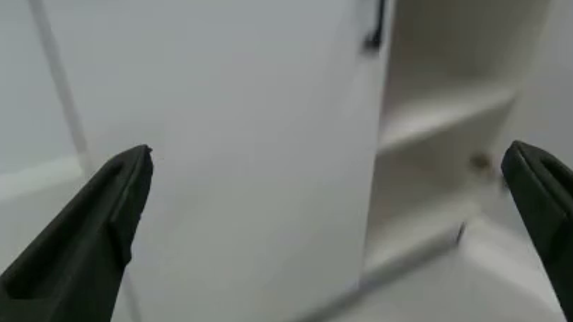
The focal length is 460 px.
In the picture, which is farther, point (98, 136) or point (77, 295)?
point (98, 136)

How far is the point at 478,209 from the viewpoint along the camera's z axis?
1013 mm

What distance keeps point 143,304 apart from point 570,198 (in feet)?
1.88

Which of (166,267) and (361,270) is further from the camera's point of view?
(361,270)

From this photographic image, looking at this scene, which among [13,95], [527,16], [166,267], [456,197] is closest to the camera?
[13,95]

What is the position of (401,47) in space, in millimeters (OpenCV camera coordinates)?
(258, -256, 1051)

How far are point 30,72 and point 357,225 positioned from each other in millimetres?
520

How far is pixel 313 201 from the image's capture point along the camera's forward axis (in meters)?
0.67

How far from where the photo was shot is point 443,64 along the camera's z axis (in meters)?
0.98

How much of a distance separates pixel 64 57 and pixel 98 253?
0.36m

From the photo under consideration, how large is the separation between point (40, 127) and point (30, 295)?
15.34 inches

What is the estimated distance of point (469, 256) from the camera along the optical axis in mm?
1051

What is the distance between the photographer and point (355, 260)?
803 millimetres

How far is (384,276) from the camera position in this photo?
3.261ft

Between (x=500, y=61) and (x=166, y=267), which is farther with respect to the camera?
(x=500, y=61)

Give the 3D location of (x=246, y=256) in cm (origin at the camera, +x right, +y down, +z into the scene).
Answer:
(-5.6, 13.5, 64.9)

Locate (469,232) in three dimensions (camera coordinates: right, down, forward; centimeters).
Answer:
(43.5, 17.1, 108.3)

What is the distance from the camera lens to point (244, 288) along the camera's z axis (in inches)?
26.73

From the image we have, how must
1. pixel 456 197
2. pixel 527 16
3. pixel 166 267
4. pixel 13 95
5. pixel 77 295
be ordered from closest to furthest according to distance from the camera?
pixel 77 295 → pixel 13 95 → pixel 166 267 → pixel 527 16 → pixel 456 197

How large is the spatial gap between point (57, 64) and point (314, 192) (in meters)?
0.37

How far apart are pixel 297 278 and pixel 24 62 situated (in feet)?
1.64

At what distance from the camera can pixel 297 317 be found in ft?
2.60

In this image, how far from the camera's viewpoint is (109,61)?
1.406ft
